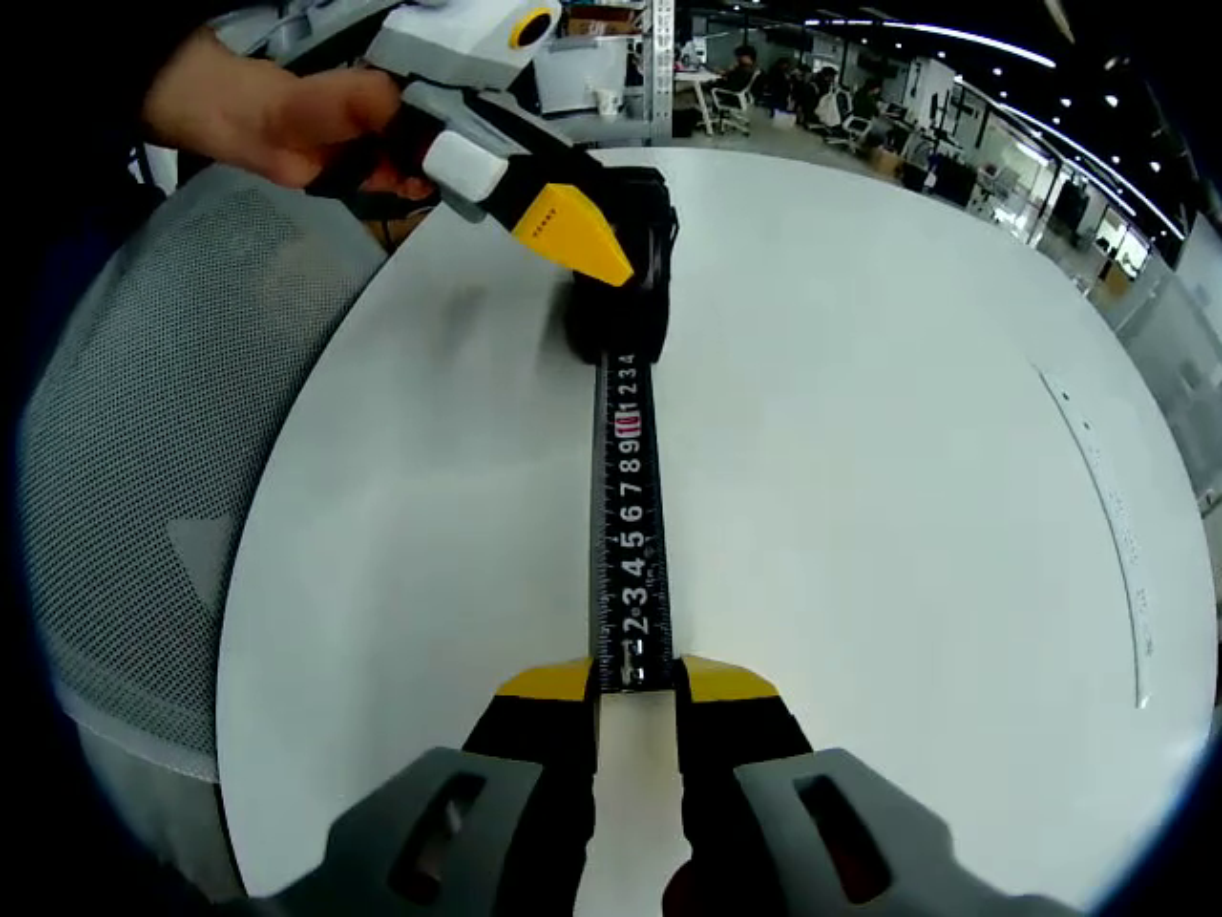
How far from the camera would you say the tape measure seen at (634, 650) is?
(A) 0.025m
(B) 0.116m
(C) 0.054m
B
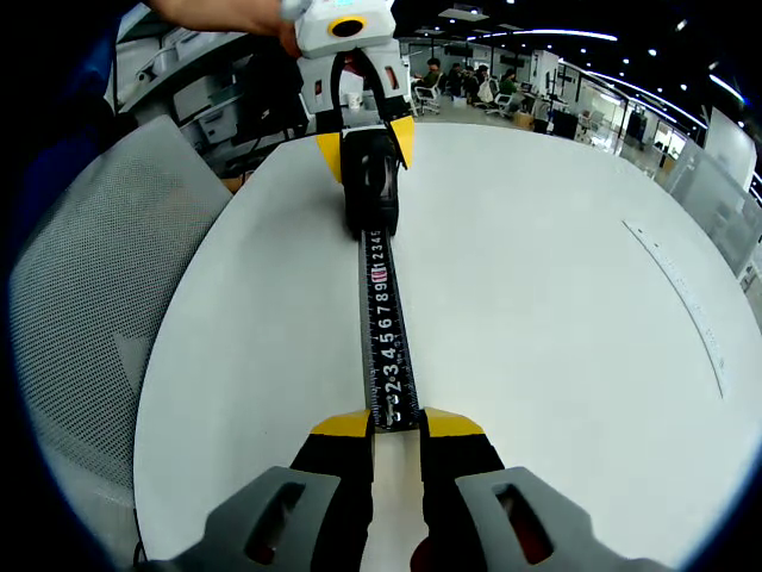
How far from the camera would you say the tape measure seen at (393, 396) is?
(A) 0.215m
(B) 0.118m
B
